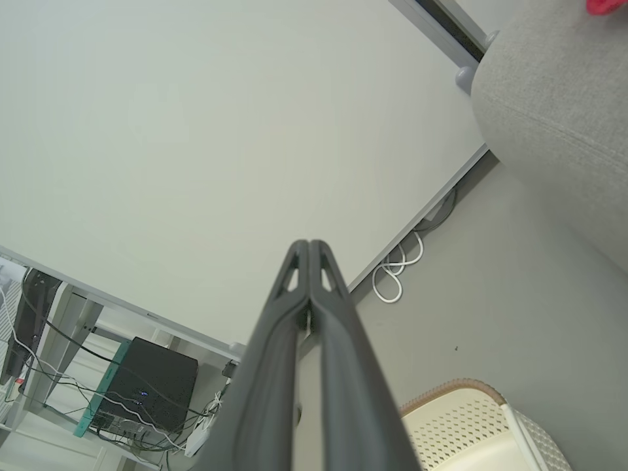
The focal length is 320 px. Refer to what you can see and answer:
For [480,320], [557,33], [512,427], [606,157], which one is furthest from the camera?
[480,320]

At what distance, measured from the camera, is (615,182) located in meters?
0.21

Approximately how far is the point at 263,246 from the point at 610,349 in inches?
27.02

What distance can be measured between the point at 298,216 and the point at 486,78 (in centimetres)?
50.3

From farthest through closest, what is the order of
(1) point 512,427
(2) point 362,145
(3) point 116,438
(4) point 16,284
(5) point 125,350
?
(5) point 125,350 → (3) point 116,438 → (4) point 16,284 → (2) point 362,145 → (1) point 512,427

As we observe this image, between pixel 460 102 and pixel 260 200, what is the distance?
49.0cm

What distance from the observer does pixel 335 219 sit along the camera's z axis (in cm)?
80.2

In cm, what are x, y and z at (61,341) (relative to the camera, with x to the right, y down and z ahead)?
(-92.0, 38.8, 113.0)

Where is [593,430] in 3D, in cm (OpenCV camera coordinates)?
(35.9, 25.1, 39.5)

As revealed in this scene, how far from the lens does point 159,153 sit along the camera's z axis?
0.69m

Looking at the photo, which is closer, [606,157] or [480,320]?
[606,157]

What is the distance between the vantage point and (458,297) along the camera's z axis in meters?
0.68

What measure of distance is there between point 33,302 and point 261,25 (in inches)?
43.92

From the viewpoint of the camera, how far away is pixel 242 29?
22.83 inches

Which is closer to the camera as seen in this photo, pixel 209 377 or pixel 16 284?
pixel 16 284

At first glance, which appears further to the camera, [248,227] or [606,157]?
[248,227]

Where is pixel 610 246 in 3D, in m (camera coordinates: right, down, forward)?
(0.252, 0.009, 0.265)

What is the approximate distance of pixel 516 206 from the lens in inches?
26.15

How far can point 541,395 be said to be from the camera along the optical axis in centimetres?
46.4

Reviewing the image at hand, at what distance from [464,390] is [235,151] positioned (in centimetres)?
60.5

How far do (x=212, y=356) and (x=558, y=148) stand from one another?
224.3cm

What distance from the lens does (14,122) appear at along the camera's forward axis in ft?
2.09

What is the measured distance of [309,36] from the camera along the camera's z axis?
0.59 metres
